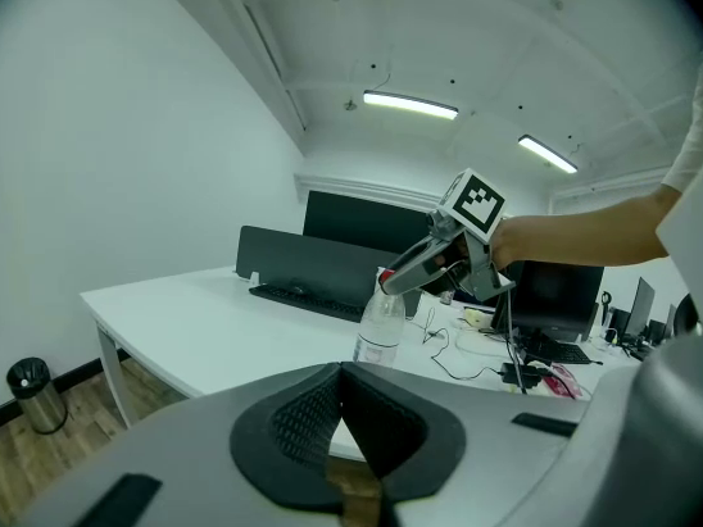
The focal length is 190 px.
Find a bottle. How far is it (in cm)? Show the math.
Location: (379, 328)
Opposite edges: (362, 318), (403, 329)
Size in the image = sqrt((403 - 362)^2 + (329 - 318)^2) = 42 px
Physical size ≈ 6.3 cm
Distance from the camera = focal length * physical size / size in the image = 190 * 6.3 / 42 = 28.5 cm
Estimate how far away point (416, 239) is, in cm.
84.2
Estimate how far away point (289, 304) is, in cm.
69.2
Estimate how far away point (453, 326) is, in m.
0.757
